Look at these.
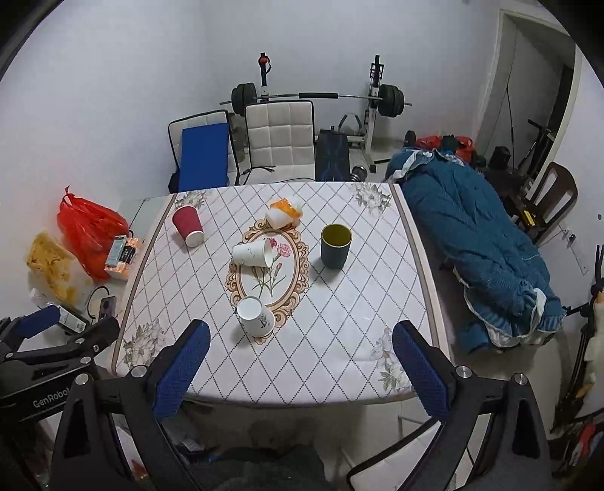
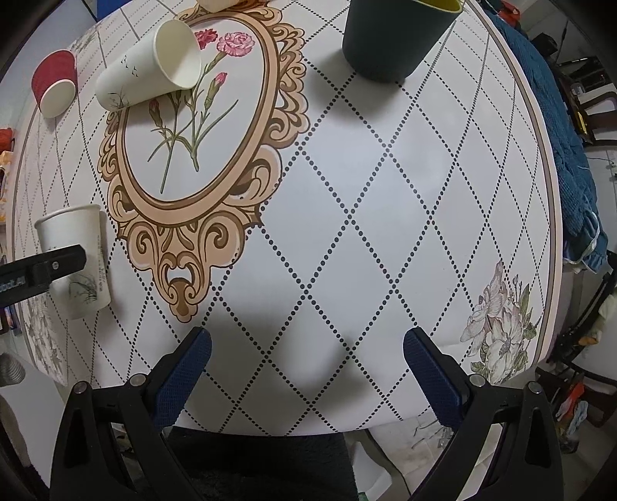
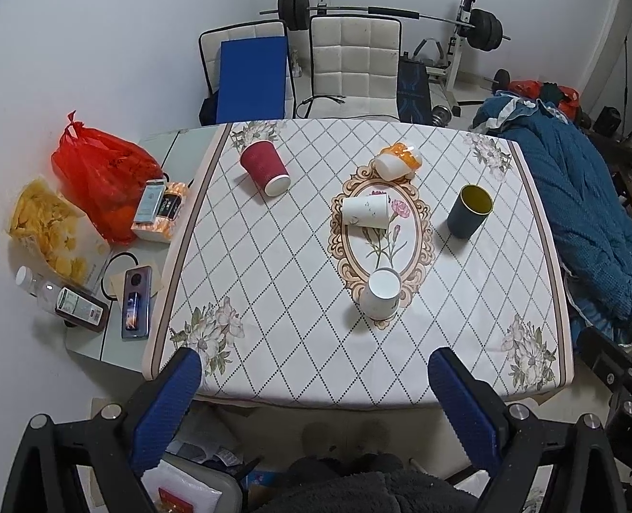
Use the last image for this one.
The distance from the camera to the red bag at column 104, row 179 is 535 millimetres.
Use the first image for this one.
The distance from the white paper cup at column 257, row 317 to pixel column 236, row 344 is 114 millimetres.
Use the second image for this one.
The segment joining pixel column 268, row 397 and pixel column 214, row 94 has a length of 272 millimetres.
